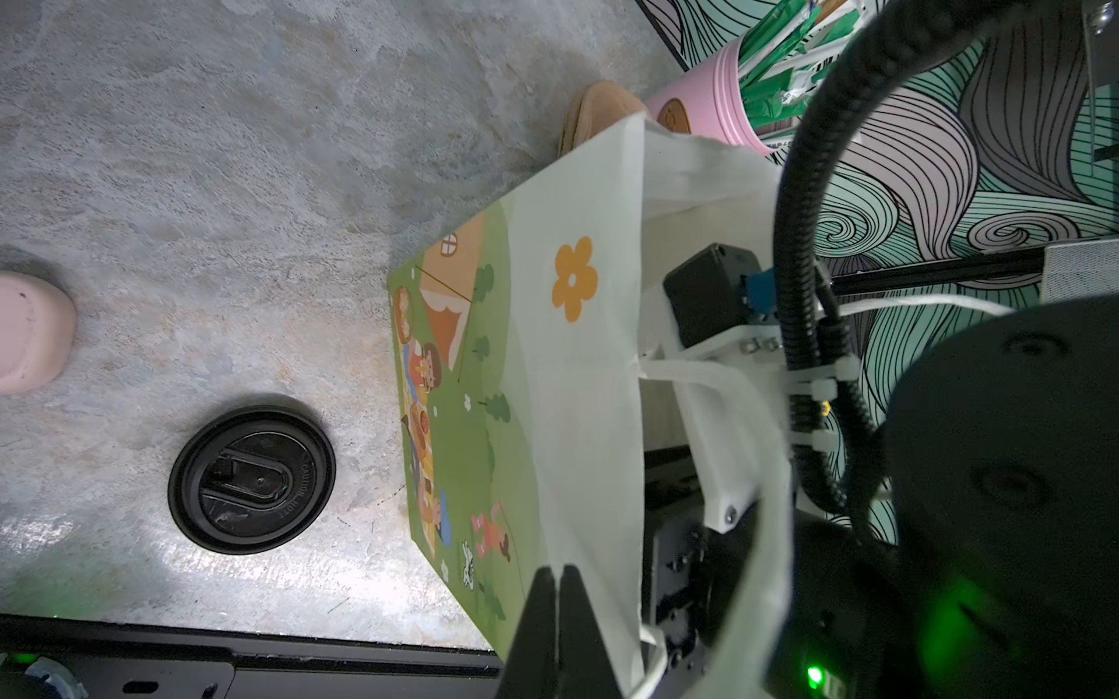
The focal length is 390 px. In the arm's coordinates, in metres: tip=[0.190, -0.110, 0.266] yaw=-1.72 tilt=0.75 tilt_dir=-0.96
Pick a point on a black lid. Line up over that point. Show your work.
Black lid: at (250, 486)
Where the gripper would land: (358, 437)
Gap right in the picture ≈ -0.067 m
Gap up in the picture ≈ -0.020 m
Picture right, in the arm's axes = (cos(yaw), sin(yaw)) = (cos(-1.72), sin(-1.72)) = (-0.149, -0.989)
Picture up, in the arm's axes = (-sin(yaw), cos(yaw)) = (0.989, -0.149)
Move = gap right · picture right + gap up · picture up = -0.067 · (-0.149, -0.989) + (-0.020) · (0.989, -0.149) = (-0.010, 0.069) m
Target = tip + move = (0.190, -0.110) + (-0.010, 0.069) = (0.180, -0.041) m
Length of the move = √((-0.010)² + 0.069²) = 0.070 m
Lined up before the move (within 0.02 m)? 0.070 ≥ 0.02, so no
